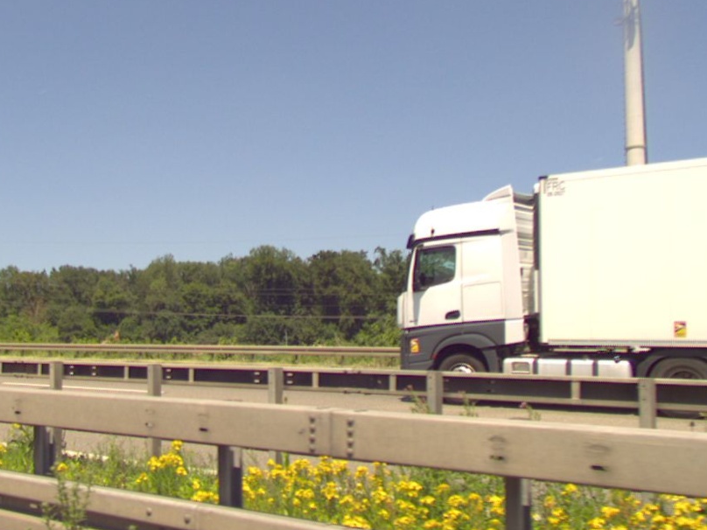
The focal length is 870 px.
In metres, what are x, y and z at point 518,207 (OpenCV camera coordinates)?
(2.85, -0.96, 16.56)

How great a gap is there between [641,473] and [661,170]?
43.4 feet

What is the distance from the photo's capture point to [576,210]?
52.2ft

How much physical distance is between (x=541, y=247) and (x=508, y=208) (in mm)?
984

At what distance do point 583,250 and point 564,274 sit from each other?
49 cm

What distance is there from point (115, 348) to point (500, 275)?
24.1m

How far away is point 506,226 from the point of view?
1661 cm

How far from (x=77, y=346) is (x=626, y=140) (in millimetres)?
41383

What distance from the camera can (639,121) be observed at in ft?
215

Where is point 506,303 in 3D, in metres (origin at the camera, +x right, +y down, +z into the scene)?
(2.65, 0.70, 16.48)

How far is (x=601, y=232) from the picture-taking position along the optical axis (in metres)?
15.7

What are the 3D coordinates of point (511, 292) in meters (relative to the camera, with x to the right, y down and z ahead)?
(2.71, 0.51, 16.39)

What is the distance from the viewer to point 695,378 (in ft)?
17.8

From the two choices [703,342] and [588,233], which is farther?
[588,233]

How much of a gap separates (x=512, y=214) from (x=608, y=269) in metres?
1.96

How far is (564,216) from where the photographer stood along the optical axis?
1599 cm

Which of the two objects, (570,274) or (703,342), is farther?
(570,274)

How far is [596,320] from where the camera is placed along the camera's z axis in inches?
617

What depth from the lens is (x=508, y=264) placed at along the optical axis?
16148mm

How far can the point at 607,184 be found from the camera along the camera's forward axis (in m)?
15.7
